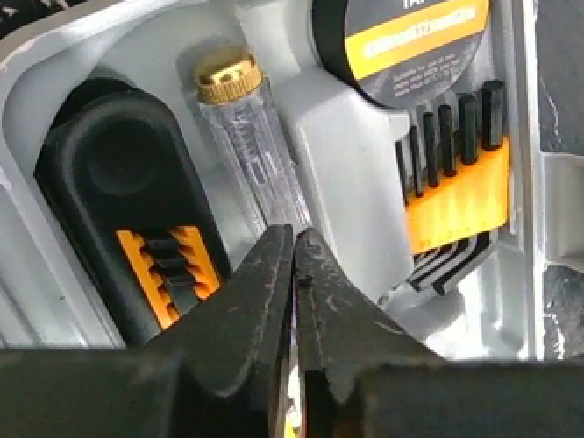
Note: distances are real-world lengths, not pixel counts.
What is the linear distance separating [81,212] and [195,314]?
0.117 feet

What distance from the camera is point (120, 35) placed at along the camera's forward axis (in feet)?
0.38

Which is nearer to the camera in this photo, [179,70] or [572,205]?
[179,70]

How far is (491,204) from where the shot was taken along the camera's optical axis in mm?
189

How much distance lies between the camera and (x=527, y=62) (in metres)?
0.16

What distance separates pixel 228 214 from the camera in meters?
0.15

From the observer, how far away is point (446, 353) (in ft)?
0.67

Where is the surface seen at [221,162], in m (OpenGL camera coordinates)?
(-0.015, 0.012, -0.143)

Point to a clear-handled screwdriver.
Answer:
(253, 135)

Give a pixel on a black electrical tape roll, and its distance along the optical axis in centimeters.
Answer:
[427,11], 14.8 centimeters

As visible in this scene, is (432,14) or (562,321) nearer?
(432,14)

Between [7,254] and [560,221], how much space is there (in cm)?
14.6

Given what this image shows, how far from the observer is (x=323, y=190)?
0.15m

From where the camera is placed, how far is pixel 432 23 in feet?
0.49

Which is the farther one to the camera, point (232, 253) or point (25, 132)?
point (232, 253)

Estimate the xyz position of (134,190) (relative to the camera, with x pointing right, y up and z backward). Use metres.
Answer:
(-0.028, 0.005, -0.123)

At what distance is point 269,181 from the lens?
145 mm

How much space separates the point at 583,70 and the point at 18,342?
7.38 inches
